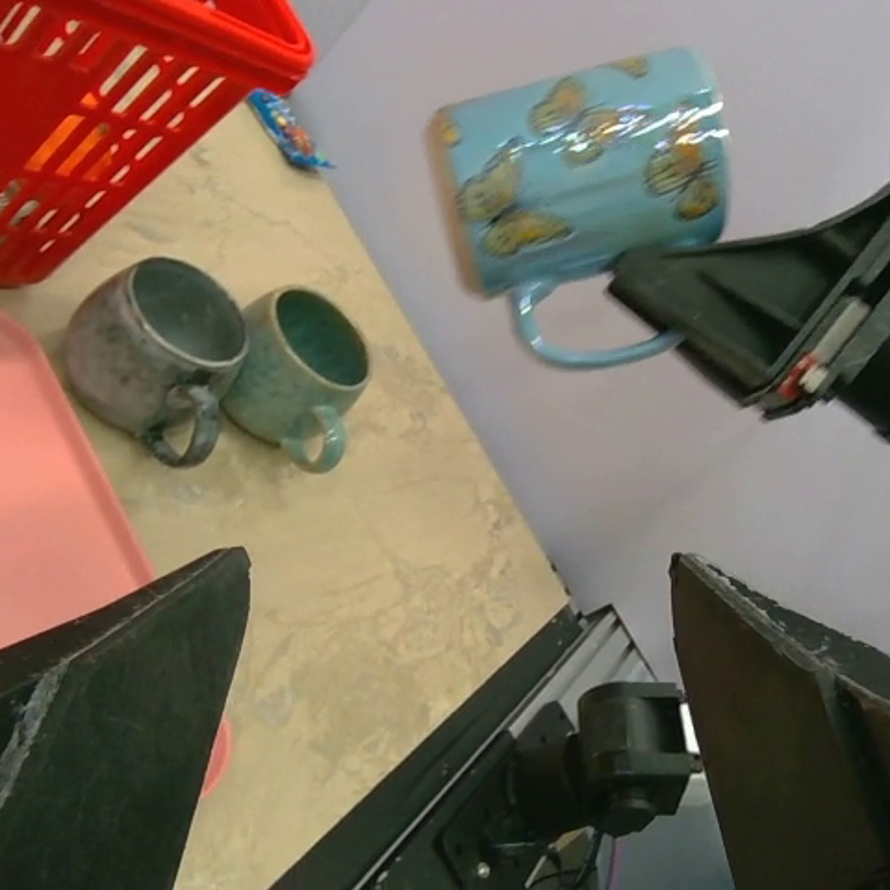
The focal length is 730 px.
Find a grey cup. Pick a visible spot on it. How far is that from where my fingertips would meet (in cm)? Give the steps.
Where the fingertips would meet: pixel (457, 570), depth: about 14.8 cm
Grey cup: pixel (154, 342), depth: about 40.0 cm
Forward = object depth - fingertip depth = 40.0 - 14.8 = 25.2 cm
Right of the fingertips: about -18.3 cm
Down from the fingertips: about -8.5 cm
Straight-line distance = sqrt(forward^2 + right^2 + down^2) = sqrt(25.2^2 + (-18.3)^2 + (-8.5)^2) = 32.3 cm
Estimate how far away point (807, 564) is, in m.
0.703
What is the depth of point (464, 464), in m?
0.744
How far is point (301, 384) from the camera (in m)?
0.492
